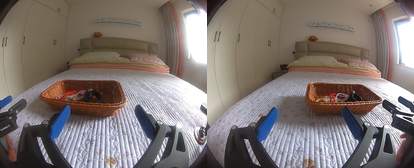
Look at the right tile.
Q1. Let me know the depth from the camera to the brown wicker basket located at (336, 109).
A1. ~0.219 m

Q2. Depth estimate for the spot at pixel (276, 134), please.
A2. ~0.158 m

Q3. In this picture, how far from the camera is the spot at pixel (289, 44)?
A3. ~1.789 m

